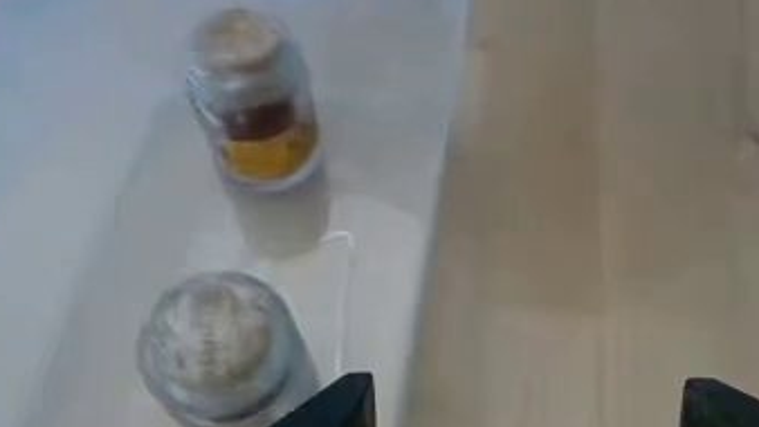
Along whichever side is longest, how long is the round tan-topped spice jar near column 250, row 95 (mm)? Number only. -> 63
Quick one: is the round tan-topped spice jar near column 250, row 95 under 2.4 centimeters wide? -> No
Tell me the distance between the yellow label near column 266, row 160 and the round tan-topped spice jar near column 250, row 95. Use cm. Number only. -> 2.9
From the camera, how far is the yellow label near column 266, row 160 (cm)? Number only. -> 25.7
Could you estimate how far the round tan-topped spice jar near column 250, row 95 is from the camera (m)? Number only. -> 0.234
